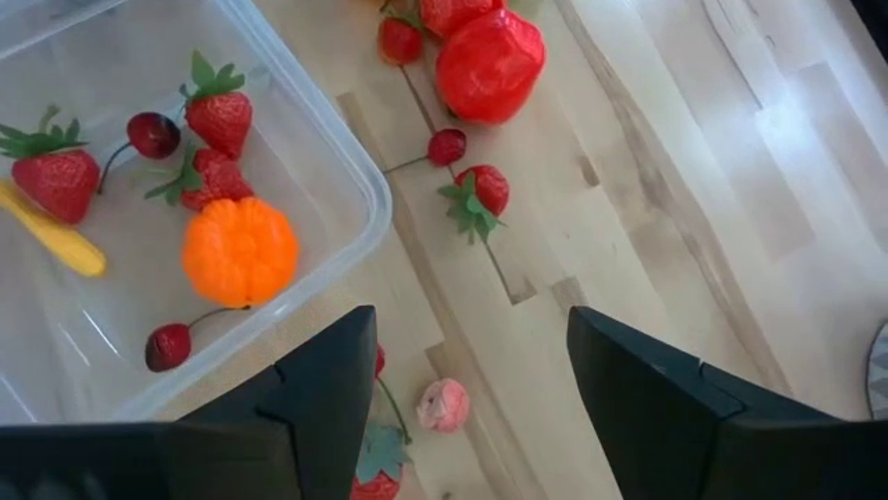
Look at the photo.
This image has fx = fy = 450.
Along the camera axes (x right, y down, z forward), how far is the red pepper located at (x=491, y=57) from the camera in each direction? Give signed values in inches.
[1.0, -3.9, 9.2]
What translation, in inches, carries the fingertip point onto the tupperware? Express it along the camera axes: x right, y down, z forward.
[-8.0, -5.0, 5.4]
